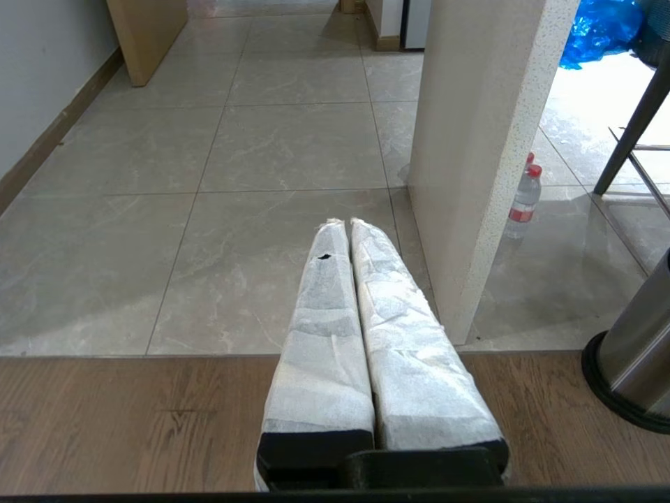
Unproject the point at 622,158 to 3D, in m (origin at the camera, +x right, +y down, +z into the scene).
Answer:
(0.809, -0.261, 1.335)

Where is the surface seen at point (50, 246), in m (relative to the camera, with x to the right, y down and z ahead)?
(-0.818, -0.014, 1.251)

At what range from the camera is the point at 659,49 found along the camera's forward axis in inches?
85.75

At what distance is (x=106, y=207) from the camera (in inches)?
54.52

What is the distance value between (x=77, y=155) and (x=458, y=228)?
4.601 ft

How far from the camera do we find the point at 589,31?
2.198 metres

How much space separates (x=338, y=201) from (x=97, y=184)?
81.2 centimetres

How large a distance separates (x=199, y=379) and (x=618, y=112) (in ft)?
6.115

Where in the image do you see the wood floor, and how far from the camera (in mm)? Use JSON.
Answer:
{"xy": [69, 418], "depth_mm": 880}

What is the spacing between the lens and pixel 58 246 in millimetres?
1251

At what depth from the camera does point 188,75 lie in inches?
83.94

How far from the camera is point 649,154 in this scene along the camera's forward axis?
1.623 m

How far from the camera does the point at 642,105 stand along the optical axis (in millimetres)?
1229

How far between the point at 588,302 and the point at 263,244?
2.742 feet

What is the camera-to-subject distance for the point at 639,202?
141.5 centimetres

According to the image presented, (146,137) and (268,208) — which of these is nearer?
(268,208)

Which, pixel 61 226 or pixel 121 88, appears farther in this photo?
pixel 121 88

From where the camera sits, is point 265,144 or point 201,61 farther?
point 201,61
